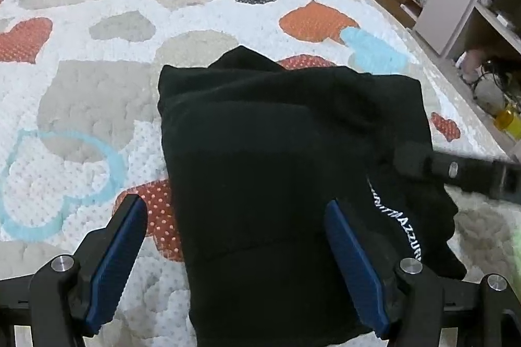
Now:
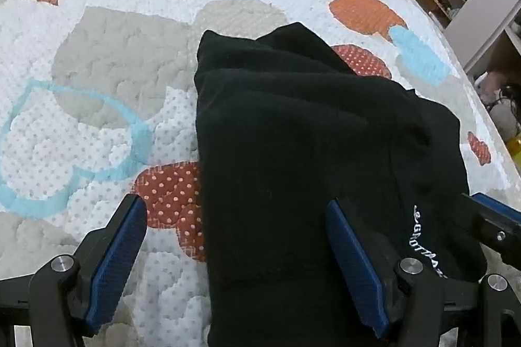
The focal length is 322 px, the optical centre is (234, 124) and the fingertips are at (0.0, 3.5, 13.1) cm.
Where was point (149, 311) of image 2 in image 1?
[137, 306]
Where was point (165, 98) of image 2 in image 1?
[134, 129]
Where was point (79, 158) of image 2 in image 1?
[68, 189]
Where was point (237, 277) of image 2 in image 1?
[209, 256]
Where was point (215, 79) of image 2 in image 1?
[175, 103]
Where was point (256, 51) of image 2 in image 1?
[208, 75]
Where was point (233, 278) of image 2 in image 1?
[205, 257]
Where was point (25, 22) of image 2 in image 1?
[9, 81]
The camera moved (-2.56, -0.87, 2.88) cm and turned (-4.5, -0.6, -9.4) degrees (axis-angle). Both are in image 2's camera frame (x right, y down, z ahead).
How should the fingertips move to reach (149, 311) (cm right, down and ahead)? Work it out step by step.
In image 1: (137, 306)
Lens distortion: large, but it has little effect on this depth
With the camera's turn undone = (137, 306) rotated by (4.5, 0.6, 9.4) degrees = (119, 257)
Parallax in y = 257 - 311 = -54 px
Pixels from centre = 257 - 124 = 133 px
Depth = (focal length * move down - pixels from centre * move ahead) / parallax = (322 * (-0.87) - 133 * 2.88) / (-54) = (-280.14 - 383.04) / (-54) = -663.18 / (-54) = 12.3 cm
Right of the camera ≈ -3.8 cm
Down from the camera ≈ 8.4 cm
From the fingertips = (right, down, depth) - fingertips = (-3.8, 8.4, 12.3) - (0.0, 3.5, 13.1) = (-3.8, 4.9, -0.8) cm
Between the fingers? no
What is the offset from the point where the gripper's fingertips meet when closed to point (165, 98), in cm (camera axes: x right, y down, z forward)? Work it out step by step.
In image 1: (134, 129)
Lens distortion: too large to triangulate
Depth ≈ 19.6 cm
Right of the camera = (x - centre x) * depth / focal length = (165 - 234) * 19.6 / 322 = -4.2 cm
Down from the camera = (y - centre y) * depth / focal length = (98 - 124) * 19.6 / 322 = -1.6 cm
From the fingertips = (right, down, depth) - fingertips = (-4.2, -1.6, 19.6) - (0.0, 3.5, 13.1) = (-4.2, -5.1, 6.5) cm
Between the fingers? no
